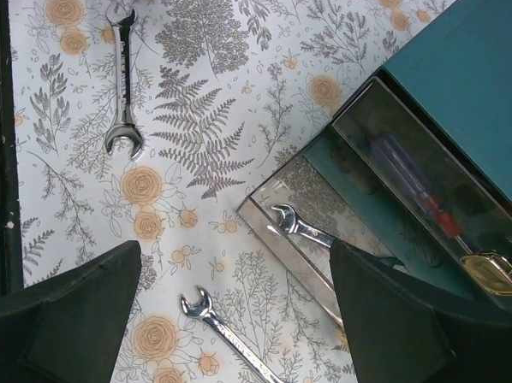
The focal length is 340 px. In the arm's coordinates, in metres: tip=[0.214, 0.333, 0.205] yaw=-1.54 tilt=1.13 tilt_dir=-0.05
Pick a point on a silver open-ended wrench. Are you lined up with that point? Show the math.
Silver open-ended wrench: at (202, 310)
Where the gripper would land, going straight down: (204, 272)
Offset right in the image ≈ -0.002 m
Offset up in the image ≈ -0.036 m
Image right, in the arm's axes = (cos(yaw), sin(yaw)) = (cos(-1.54), sin(-1.54)) = (0.031, -1.000)
Image up, in the arm's axes = (-sin(yaw), cos(yaw)) = (1.000, 0.031)
Move = offset right × image right + offset up × image up = -0.002 × (0.031, -1.000) + (-0.036) × (1.000, 0.031) = (-0.036, 0.001) m
New position = tip + move = (0.214, 0.333) + (-0.036, 0.001) = (0.178, 0.334) m
Length of the move = √((-0.036)² + 0.001²) = 0.036 m
Lined up (within 0.02 m)? 0.036 ≥ 0.02, so no
